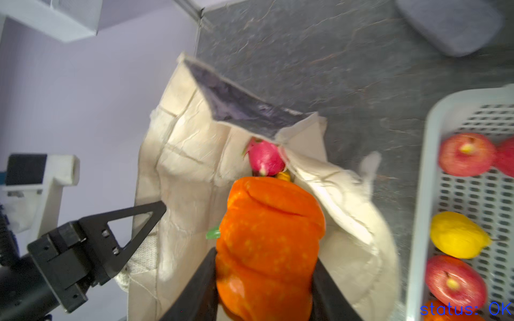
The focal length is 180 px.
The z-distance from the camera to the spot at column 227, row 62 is 54.3 cm.
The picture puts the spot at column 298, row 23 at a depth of 44.1 cm.
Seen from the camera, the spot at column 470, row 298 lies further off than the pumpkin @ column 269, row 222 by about 14.4 cm.
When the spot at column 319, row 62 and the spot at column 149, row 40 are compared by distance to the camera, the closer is the spot at column 319, row 62.
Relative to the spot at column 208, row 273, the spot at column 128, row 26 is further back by 42.3 cm.
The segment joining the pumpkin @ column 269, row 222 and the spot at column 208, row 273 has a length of 3.2 cm.
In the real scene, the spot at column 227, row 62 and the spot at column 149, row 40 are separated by 24.7 cm, point to point.
